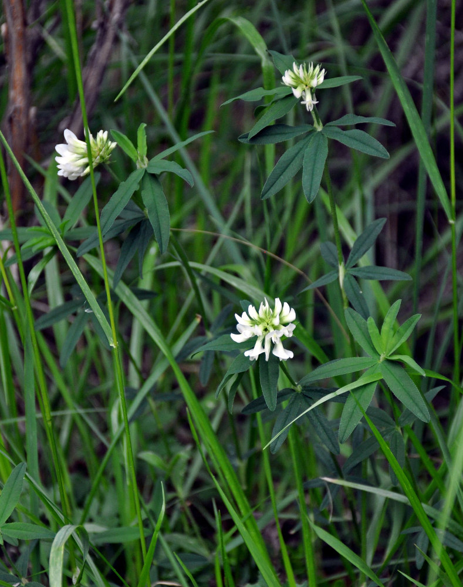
1. Report the longest visible dimension of the narrow pointed leaf at (156, 210). (in centimeters) Tell me briefly.
My estimate is 3.9 centimetres.
2. How wide do my fingers need to spread to hold the narrow pointed leaf at (156, 210)? (in centimeters) Tell me briefly.
My estimate is 1.1 centimetres.
3. Before I do anything, I need to know how wide the white clover flower cluster at (266, 329) is. (in centimeters) Tell me briefly.
I'd put it at 3.1 centimetres.
4. distance from camera to the narrow pointed leaf at (156, 210)? (in centimeters) Tell me briefly.
41.0 centimetres or so.
